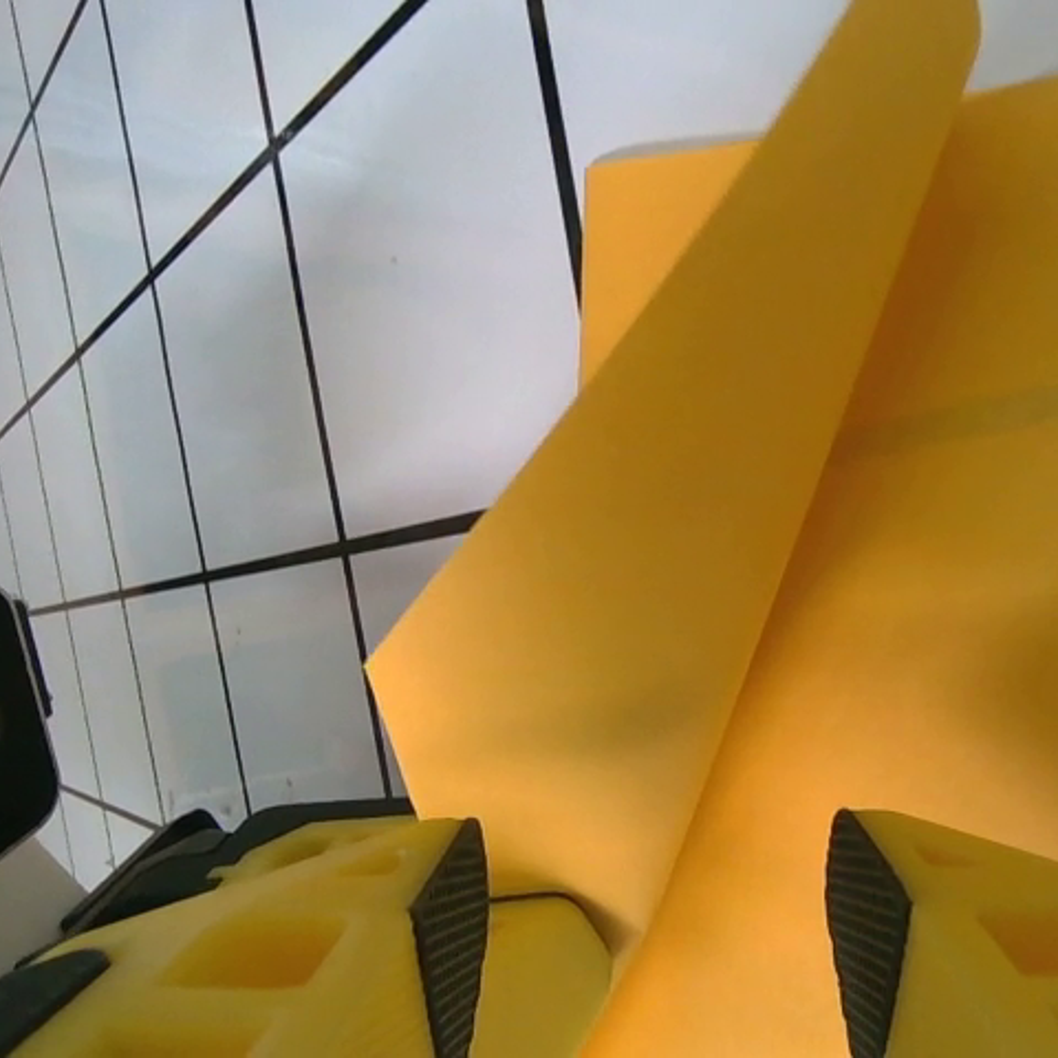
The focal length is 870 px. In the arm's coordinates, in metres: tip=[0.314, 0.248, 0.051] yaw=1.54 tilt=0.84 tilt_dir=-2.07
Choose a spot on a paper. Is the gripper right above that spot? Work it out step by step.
Paper: pixel (970, 627)
Spot straight below the gripper: (855, 759)
Error right in the image ~ 0.015 m
Error up in the image ~ 0.020 m
Image right, in the arm's axes = (cos(yaw), sin(yaw)) = (cos(1.54), sin(1.54)) = (0.031, 1.000)
Image up, in the arm's axes = (-sin(yaw), cos(yaw)) = (-1.000, 0.031)
Move = error right * image right + error up * image up = 0.015 * (0.031, 1.000) + 0.020 * (-1.000, 0.031) = (-0.020, 0.016) m
Target = tip + move = (0.314, 0.248) + (-0.020, 0.016) = (0.294, 0.264) m
Distance to move = sqrt((-0.020)**2 + 0.016**2) = 0.026 m
Lined up (within 0.02 m)? 0.026 >= 0.02, so no
